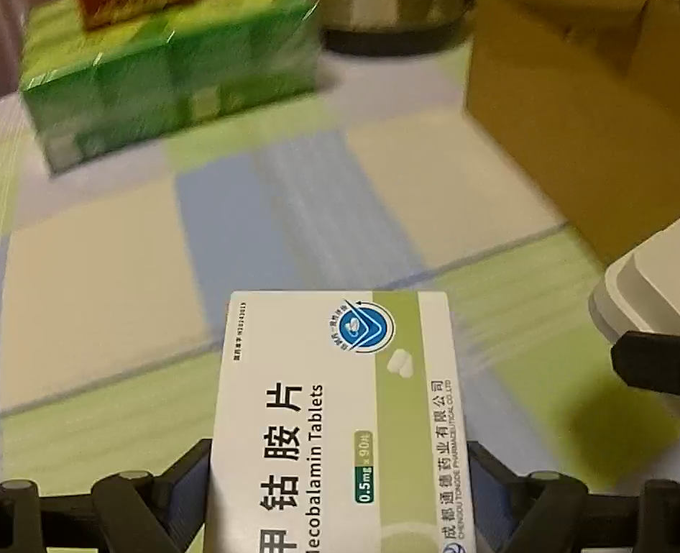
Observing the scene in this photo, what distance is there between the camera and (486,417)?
0.296 meters

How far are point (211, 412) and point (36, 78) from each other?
0.298 meters

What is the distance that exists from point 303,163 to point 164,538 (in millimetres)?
393

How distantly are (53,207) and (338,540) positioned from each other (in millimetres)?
385

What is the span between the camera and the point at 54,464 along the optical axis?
259mm

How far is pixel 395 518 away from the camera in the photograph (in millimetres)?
123

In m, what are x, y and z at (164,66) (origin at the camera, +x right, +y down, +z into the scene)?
(-0.143, -0.174, 0.403)

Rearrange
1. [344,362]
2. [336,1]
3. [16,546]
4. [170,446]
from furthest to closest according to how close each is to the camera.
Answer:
[336,1]
[170,446]
[344,362]
[16,546]

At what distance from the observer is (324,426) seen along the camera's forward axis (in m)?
0.139

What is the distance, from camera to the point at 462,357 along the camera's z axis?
323 millimetres

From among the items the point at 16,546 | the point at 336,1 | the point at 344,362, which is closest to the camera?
the point at 16,546

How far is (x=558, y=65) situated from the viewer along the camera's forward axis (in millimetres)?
361

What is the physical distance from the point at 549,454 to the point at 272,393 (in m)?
0.204

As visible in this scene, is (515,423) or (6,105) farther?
(6,105)

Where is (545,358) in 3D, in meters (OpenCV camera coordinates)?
(0.131, 0.050, 0.325)

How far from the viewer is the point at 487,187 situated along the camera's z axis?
43.7 cm

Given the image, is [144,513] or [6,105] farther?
[6,105]

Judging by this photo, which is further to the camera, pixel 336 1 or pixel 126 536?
pixel 336 1

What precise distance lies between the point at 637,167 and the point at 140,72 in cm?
37.6

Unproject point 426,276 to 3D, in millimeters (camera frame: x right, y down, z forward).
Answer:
(59, 0, 368)

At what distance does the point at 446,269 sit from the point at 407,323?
221 mm

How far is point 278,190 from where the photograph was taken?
421 millimetres

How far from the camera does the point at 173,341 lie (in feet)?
1.054
